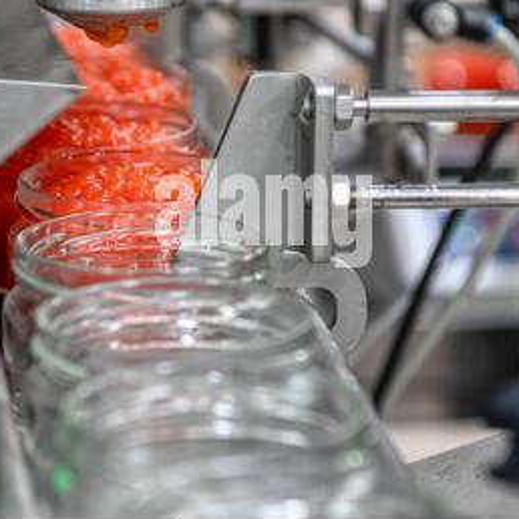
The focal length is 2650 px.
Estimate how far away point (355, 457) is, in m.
0.742
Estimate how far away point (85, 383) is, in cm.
75.3
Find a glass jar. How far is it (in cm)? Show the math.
Position in the image: (218, 445)
Edge pixels: (45, 441), (399, 461)
Apparent span = √((399 − 45)² + (461 − 441)²) = 355 px
True span ≈ 9.9 cm
Depth = focal length × true span ÷ apparent span = 2650 × 9.9 ÷ 355 = 73.9 cm
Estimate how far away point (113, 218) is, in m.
0.880
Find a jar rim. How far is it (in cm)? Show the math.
Position in the image: (125, 238)
Edge pixels: (15, 248), (268, 254)
Apparent span = √((268 − 15)² + (254 − 248)²) = 253 px
True span ≈ 8.2 cm
Depth = focal length × true span ÷ apparent span = 2650 × 8.2 ÷ 253 = 85.9 cm
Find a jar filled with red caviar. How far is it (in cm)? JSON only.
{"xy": [59, 141], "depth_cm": 99.8}
